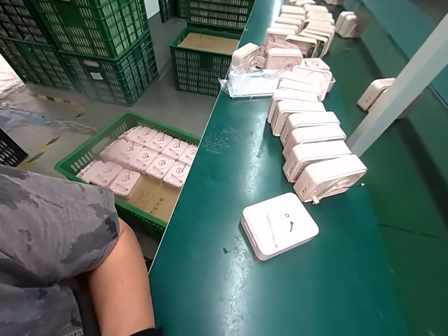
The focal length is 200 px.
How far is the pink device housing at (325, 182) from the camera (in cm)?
44.2
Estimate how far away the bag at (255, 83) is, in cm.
70.3
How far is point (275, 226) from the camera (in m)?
0.38
